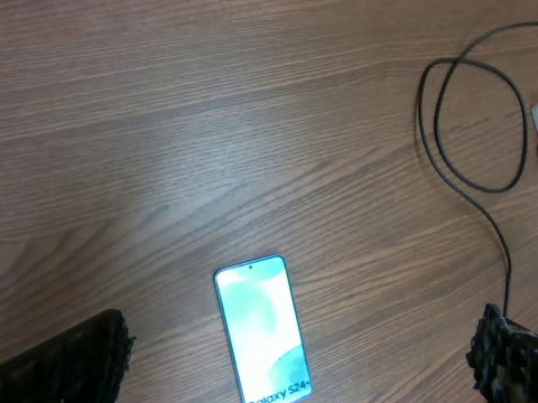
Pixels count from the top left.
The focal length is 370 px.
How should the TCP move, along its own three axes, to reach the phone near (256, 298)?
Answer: 54 millimeters left, 184 millimeters down and 225 millimeters forward
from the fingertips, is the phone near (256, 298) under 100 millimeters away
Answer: Nope
